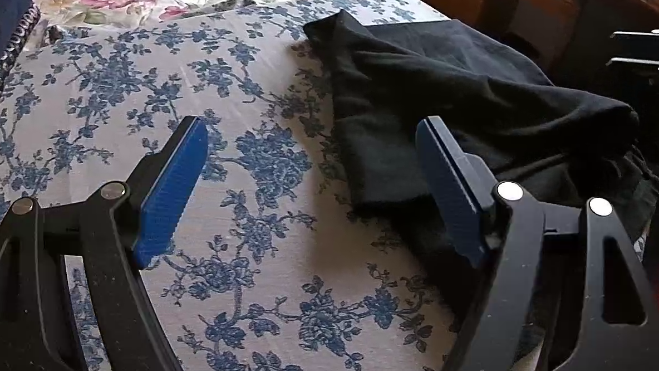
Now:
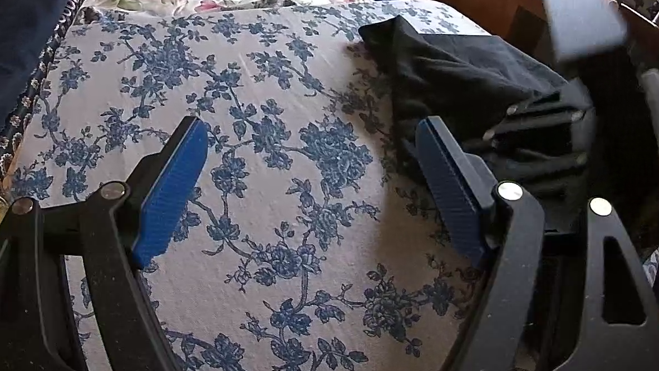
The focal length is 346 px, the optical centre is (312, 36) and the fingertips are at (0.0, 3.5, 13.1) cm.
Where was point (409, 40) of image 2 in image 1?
[350, 35]
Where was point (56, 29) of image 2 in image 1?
[4, 58]
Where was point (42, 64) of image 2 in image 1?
out of view
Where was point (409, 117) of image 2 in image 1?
[349, 116]
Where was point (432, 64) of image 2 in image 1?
[374, 58]
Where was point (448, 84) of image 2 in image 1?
[391, 78]
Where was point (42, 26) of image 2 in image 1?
out of view
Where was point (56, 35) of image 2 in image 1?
[4, 64]
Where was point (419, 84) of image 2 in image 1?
[361, 81]
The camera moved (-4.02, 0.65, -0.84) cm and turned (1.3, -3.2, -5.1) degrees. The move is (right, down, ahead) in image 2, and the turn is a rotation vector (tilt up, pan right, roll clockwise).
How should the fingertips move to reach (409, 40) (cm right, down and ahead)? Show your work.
In image 1: (350, 35)
Lens distortion: small
With the camera's turn undone = (350, 35) rotated by (-1.3, 3.2, 5.1) degrees = (369, 47)
Parallax in x = 369 - 409 = -40 px
Pixels from centre = 369 - 312 = 57 px
Depth = (focal length * move right - pixels from centre * move ahead) / parallax = (346 * (-4.02) - 57 * (-0.84)) / (-40) = (-1390.92 - (-47.88)) / (-40) = -1343.04 / (-40) = 33.6 cm
Right of the camera ≈ 9.7 cm
Down from the camera ≈ 0.4 cm
From the fingertips = (right, down, depth) - fingertips = (9.7, 0.4, 33.6) - (0.0, 3.5, 13.1) = (9.7, -3.1, 20.5) cm
Is that point where the fingertips would close? no
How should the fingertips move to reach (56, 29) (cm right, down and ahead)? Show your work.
In image 1: (4, 58)
Lens distortion: too large to triangulate
Depth ≈ 22.8 cm
Right of the camera ≈ -21.1 cm
Down from the camera ≈ -0.6 cm
From the fingertips = (right, down, depth) - fingertips = (-21.1, -0.6, 22.8) - (0.0, 3.5, 13.1) = (-21.1, -4.1, 9.7) cm
Is that point where the fingertips would close? no
